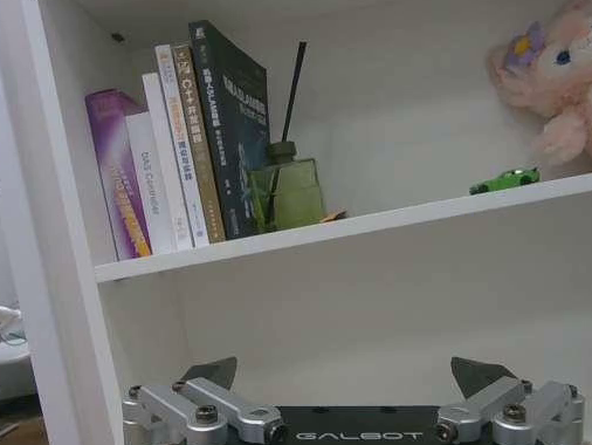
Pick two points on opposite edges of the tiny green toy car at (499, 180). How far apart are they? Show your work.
Actual size ≈ 7.8 cm
Edges: (472, 186), (538, 173)
Apparent size = √((538 − 472)² + (186 − 173)²) = 67 px
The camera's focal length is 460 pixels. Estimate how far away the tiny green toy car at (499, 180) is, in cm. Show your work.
Distance from the camera = focal length × actual size ÷ apparent size = 460 × 7.8 ÷ 67 = 53.6 cm
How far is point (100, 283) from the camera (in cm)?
50.3
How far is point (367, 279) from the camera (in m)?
0.727
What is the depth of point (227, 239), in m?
0.542
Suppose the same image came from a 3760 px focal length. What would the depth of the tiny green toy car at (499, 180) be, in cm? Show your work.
Distance from the camera = focal length × actual size ÷ apparent size = 3760 × 7.8 ÷ 67 = 437.7 cm
